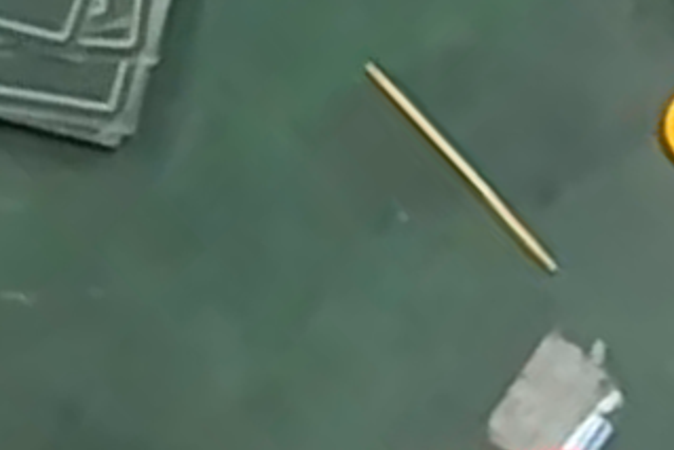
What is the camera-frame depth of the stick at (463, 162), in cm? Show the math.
Edges: (366, 62), (557, 272)
True size across the line of sight: about 6.2 cm
Apparent size = sqrt((557 - 366)^2 + (272 - 62)^2) = 284 px
Focal length: about 1610 px
Depth = focal length * true size / apparent size = 1610 * 6.2 / 284 = 35.1 cm
